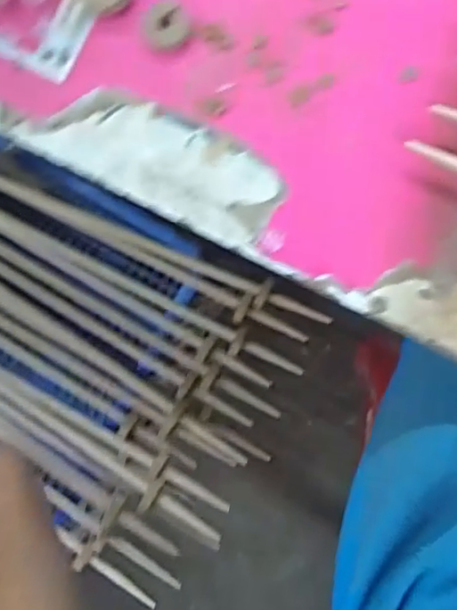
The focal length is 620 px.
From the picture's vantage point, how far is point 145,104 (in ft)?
1.404

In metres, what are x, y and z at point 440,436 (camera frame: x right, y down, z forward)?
(0.158, 0.095, 0.469)

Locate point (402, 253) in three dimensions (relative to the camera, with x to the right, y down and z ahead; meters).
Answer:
(0.117, -0.035, 0.407)

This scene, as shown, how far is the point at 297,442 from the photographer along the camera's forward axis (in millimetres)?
1041

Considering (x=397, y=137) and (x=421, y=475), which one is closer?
(x=397, y=137)

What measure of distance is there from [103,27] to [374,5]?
19.3cm

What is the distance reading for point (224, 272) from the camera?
0.679 m

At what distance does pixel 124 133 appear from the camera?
0.430 meters

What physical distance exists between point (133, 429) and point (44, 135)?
35.7 cm

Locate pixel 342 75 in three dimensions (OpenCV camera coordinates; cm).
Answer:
(7.9, -15.9, 40.5)

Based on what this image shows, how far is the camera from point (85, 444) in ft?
2.365

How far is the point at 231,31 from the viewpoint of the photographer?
41.4cm

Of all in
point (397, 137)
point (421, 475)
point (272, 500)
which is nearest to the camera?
point (397, 137)

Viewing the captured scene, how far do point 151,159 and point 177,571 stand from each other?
0.885 m

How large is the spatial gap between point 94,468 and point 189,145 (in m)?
0.415

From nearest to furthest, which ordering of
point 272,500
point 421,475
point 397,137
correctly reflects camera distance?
point 397,137 → point 421,475 → point 272,500

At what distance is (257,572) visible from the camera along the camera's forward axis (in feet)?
3.599

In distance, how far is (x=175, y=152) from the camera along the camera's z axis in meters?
0.424

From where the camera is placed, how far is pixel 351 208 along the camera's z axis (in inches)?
16.09

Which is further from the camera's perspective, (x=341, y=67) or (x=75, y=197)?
(x=75, y=197)

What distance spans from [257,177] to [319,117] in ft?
0.195

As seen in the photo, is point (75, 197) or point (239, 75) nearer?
point (239, 75)

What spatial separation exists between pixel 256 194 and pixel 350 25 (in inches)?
5.34
